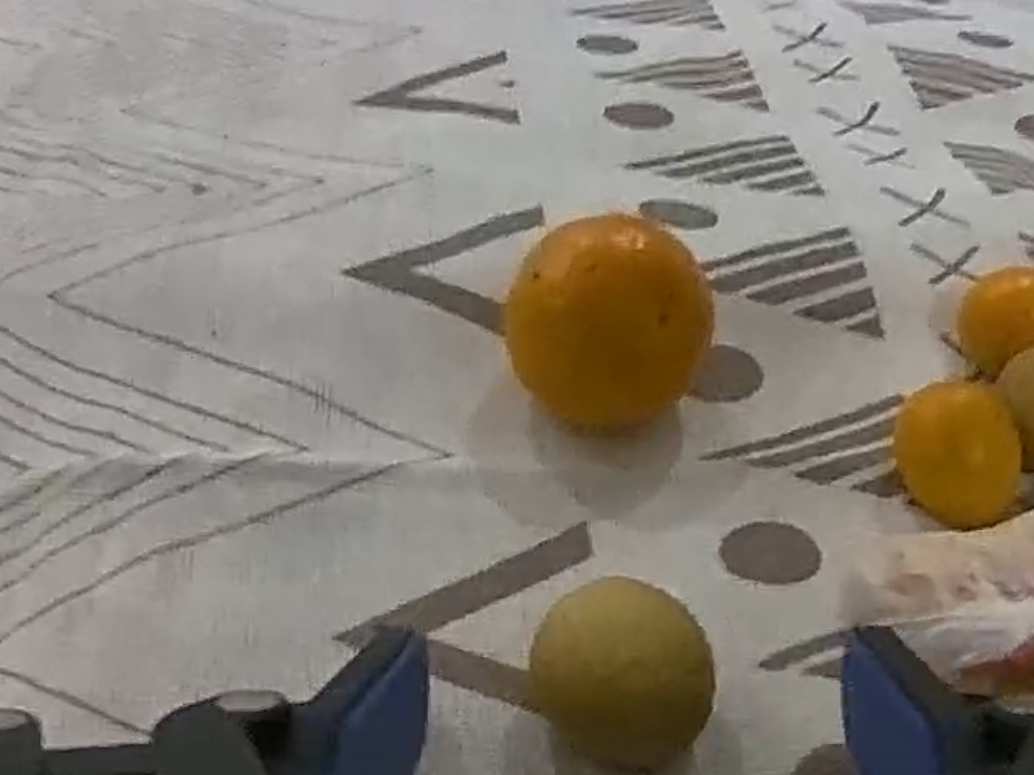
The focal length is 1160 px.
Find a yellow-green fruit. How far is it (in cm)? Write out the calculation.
Location: (625, 688)
Edges: (530, 643), (714, 705)
Size in pixels = √((714 - 530)² + (705 - 643)²) = 194 px
Real size ≈ 2.8 cm
Distance = focal length · real size / size in pixels = 1160 · 2.8 / 194 = 16.7 cm
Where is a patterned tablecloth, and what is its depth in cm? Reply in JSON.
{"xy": [160, 213], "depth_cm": 24.7}
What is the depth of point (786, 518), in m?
0.210
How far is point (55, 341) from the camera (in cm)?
21.3
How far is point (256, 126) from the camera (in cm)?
28.2
